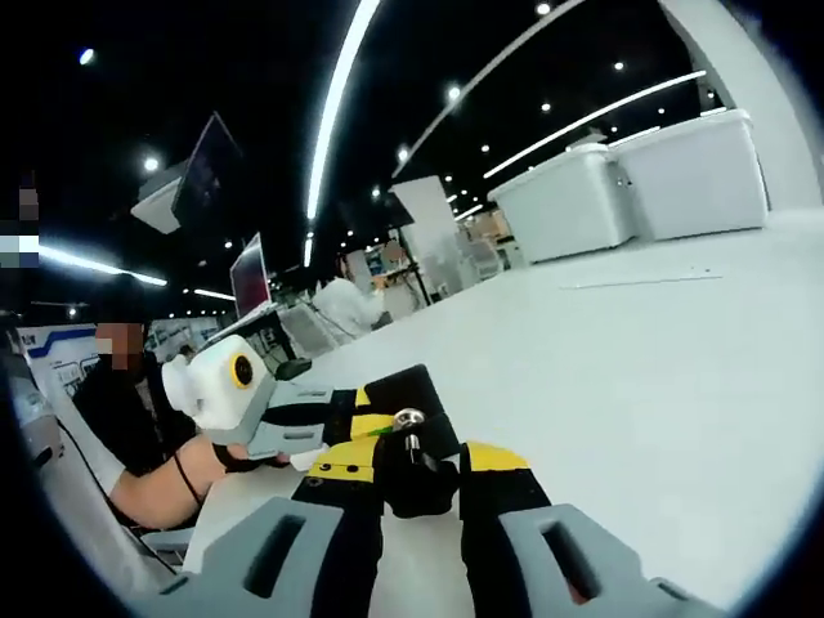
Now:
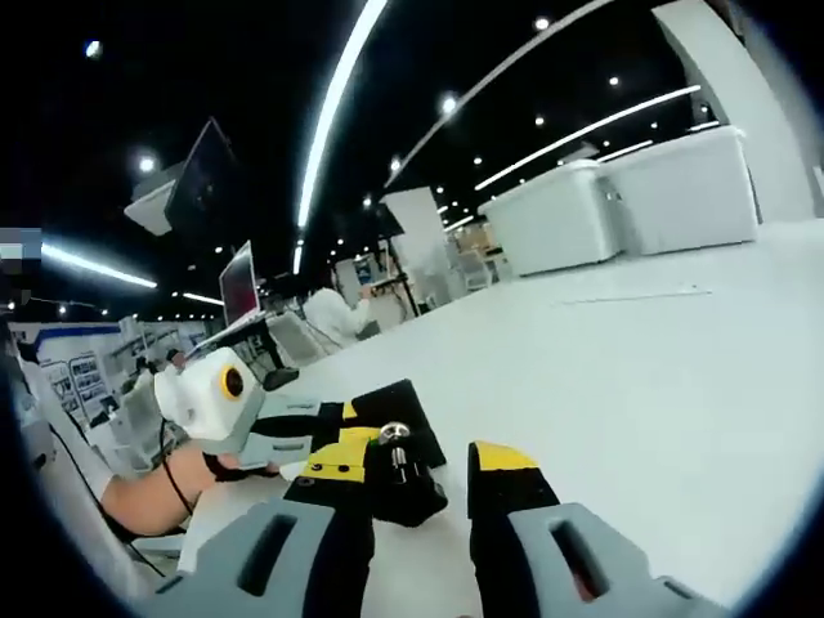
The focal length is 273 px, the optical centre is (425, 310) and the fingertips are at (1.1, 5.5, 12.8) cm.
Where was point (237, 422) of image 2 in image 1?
[247, 411]
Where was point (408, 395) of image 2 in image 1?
[423, 381]
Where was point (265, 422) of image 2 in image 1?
[276, 411]
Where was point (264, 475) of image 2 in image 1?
[274, 465]
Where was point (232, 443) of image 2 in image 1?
[242, 433]
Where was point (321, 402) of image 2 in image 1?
[333, 389]
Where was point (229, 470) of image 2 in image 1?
[239, 461]
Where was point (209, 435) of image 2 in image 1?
[218, 425]
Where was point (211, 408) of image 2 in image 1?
[221, 397]
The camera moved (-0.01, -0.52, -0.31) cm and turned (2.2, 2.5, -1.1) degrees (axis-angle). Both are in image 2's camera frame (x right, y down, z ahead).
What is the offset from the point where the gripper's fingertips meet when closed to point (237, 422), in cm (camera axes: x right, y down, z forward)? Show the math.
In image 1: (247, 411)
Lens distortion: too large to triangulate
Estimated depth ≈ 15.5 cm
Right of the camera ≈ -14.1 cm
Down from the camera ≈ 8.4 cm
From the fingertips = (right, down, depth) - fingertips = (-14.1, 8.4, 15.5) - (1.1, 5.5, 12.8) = (-15.2, 2.9, 2.7) cm
Between the fingers? no
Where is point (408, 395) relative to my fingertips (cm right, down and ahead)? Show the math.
In image 1: (423, 381)
Lens distortion: small
Without the rotation = (423, 381) rotated by (-2.2, -2.5, 1.1) degrees = (410, 392)
Disparity in y = 392 - 395 = -3 px, too small to triangulate
Estimated depth ≈ 19.9 cm
Right of the camera ≈ -1.2 cm
Down from the camera ≈ 6.5 cm
From the fingertips = (right, down, depth) - fingertips = (-1.2, 6.5, 19.9) - (1.1, 5.5, 12.8) = (-2.3, 1.0, 7.1) cm
Between the fingers? no
